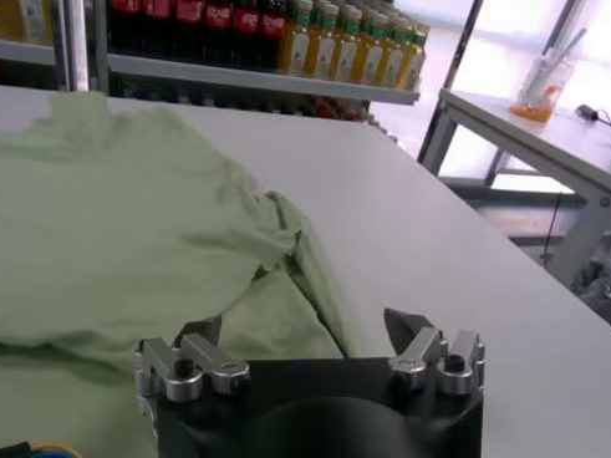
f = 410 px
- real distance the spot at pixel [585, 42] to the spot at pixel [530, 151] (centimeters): 191.0
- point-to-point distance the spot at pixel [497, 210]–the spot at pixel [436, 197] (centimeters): 221.2
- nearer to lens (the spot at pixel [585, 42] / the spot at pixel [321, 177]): spot at pixel [321, 177]
